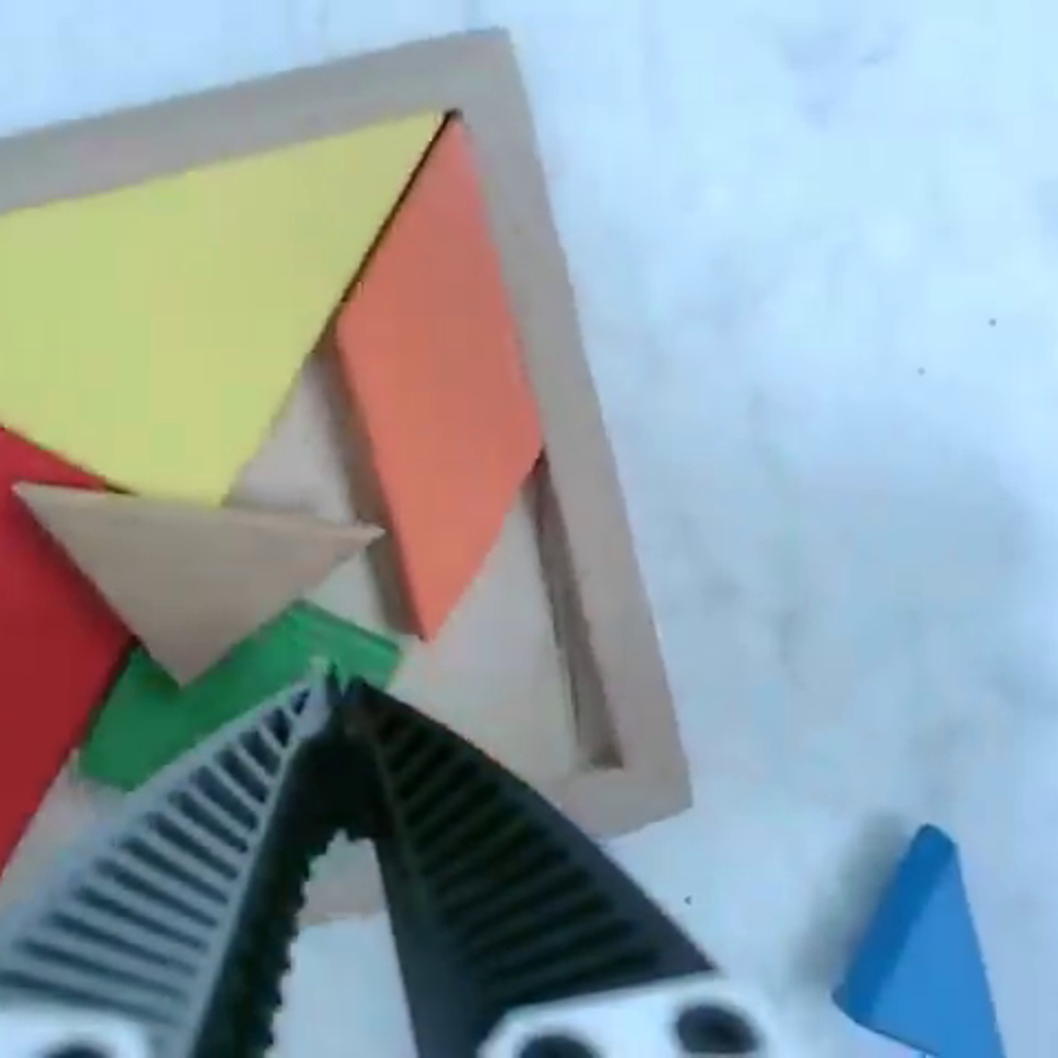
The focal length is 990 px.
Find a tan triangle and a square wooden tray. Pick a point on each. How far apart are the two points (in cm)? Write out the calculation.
Tan triangle: pixel (188, 563), depth: about 13.8 cm
Square wooden tray: pixel (135, 131), depth: about 13.7 cm
Difference in the image plane: about 6.0 cm
Depth difference = 13.8 - 13.7 = 0.1 cm
Distance = sqrt(difference in the image plane^2 + depth difference^2) = sqrt(6.0^2 + 0.1^2) = 6.0 cm
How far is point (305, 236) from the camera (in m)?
0.140
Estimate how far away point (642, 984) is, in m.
0.081
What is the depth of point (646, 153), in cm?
15.5
